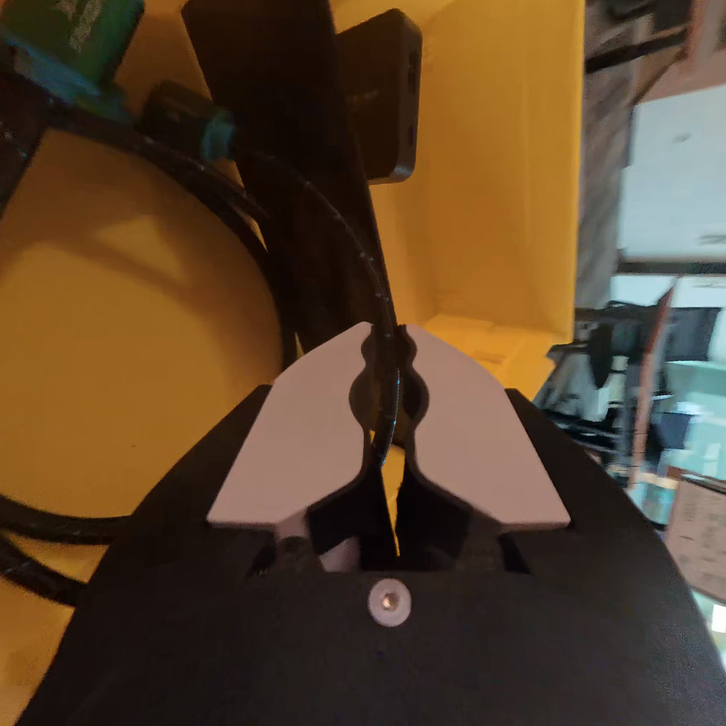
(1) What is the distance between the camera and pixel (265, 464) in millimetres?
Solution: 76 mm.
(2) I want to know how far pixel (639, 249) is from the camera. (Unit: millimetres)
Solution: 4003 mm.
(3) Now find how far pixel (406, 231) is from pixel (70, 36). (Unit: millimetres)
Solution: 189 mm.
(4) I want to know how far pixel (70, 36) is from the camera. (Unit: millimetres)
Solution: 87 mm.
